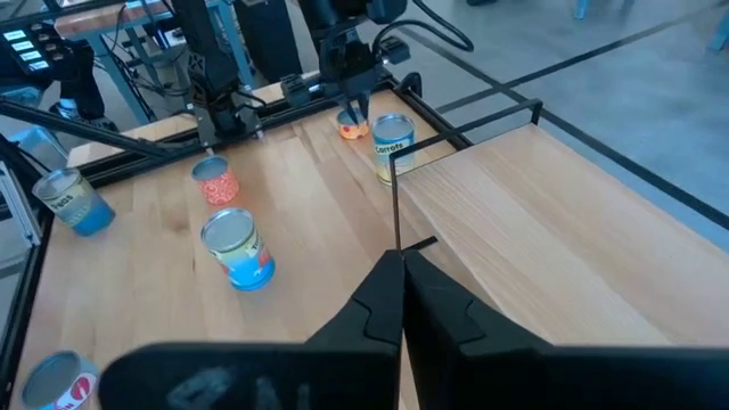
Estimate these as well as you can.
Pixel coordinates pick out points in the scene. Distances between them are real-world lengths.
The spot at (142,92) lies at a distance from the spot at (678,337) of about 106.9 inches.
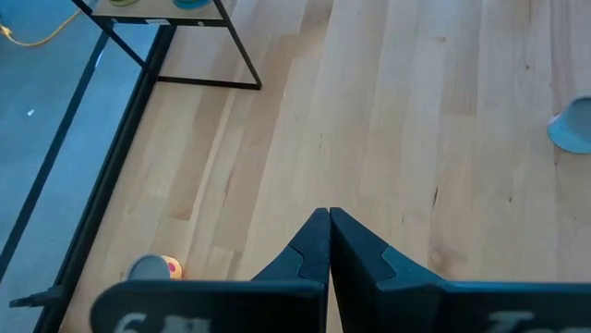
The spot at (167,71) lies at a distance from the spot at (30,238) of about 61.4 inches.
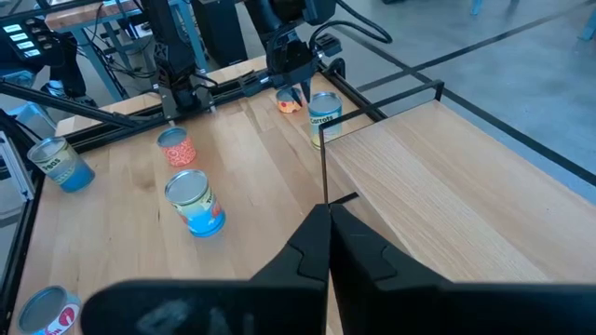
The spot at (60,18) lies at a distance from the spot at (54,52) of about 10.0 inches.
